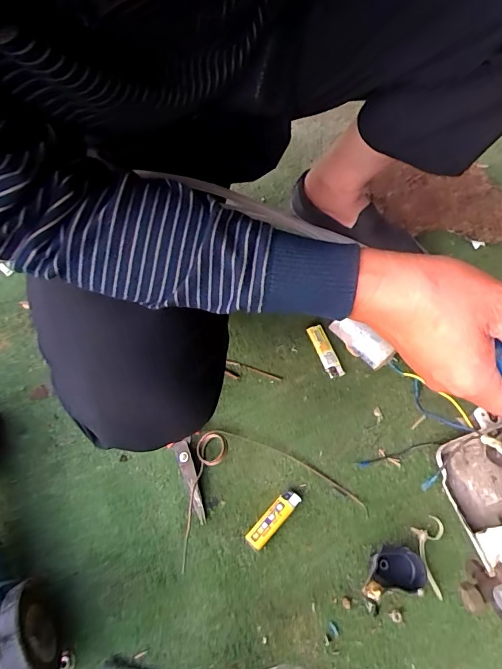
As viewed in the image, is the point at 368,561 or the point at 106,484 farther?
the point at 106,484

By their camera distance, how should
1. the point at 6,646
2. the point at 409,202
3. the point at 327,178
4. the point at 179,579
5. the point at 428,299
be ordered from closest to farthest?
the point at 428,299 → the point at 6,646 → the point at 179,579 → the point at 327,178 → the point at 409,202

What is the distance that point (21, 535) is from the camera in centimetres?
55.0

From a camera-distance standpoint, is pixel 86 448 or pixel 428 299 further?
pixel 86 448

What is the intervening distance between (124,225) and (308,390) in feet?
1.281

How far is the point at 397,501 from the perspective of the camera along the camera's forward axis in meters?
0.549

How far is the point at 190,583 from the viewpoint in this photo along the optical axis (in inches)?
19.84

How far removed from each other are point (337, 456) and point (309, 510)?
0.258 feet

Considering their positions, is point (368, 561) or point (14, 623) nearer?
point (14, 623)

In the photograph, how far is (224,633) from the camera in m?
0.483

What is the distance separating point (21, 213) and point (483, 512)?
1.906 ft

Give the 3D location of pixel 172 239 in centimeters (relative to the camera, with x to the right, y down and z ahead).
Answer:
(-5.2, -6.3, 27.9)

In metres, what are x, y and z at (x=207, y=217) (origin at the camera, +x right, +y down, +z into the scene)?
(-0.030, -0.080, 0.289)

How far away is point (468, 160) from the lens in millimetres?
519

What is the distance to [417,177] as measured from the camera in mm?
771

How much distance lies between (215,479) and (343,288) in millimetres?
378

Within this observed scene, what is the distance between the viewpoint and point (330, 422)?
583 millimetres

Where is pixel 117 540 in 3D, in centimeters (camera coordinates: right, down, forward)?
(-17.0, 26.2, 53.7)

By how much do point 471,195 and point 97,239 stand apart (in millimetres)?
703

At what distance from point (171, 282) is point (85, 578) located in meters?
0.440

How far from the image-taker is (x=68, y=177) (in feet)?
0.868

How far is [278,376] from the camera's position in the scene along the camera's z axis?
0.597m

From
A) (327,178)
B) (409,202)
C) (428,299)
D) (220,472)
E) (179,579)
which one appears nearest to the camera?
(428,299)
